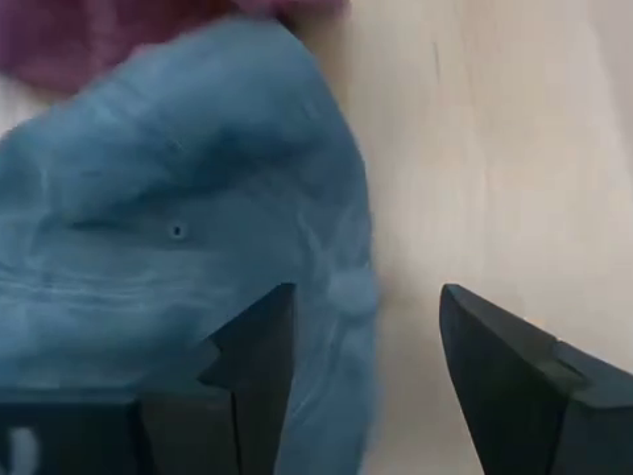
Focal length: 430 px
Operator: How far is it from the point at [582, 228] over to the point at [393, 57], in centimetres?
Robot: Just about 9.6 cm.
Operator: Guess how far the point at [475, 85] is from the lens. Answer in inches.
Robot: Roughly 6.3 in from the viewpoint.
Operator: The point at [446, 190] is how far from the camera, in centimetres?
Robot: It's roughly 15.5 cm from the lens.
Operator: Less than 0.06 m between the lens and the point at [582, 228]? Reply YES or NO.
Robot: NO
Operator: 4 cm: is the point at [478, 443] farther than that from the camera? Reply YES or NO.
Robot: YES
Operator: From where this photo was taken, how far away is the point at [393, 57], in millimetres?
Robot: Somewhere near 171 mm.
